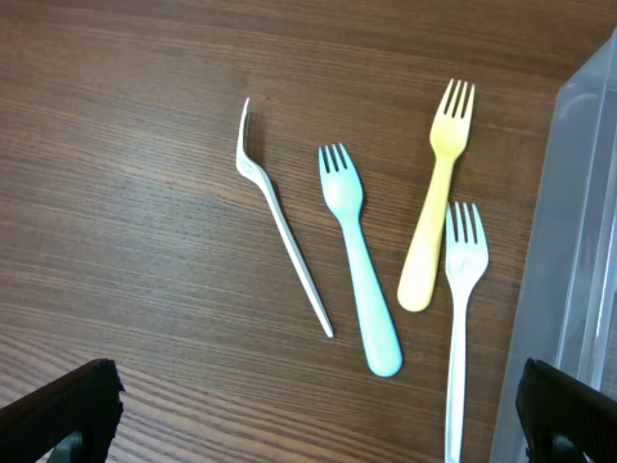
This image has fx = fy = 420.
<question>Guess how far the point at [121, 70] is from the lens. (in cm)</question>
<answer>Somewhere near 30.8 centimetres.</answer>
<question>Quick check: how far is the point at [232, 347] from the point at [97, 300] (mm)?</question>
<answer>They're about 96 millimetres apart.</answer>
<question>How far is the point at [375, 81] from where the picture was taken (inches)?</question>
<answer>The point at [375, 81] sits about 11.7 inches away.</answer>
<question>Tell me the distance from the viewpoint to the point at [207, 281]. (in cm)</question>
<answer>27.9 centimetres from the camera.</answer>
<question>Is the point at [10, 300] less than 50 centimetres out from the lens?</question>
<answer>Yes.</answer>
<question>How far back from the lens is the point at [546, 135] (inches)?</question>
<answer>It's about 11.2 inches away.</answer>
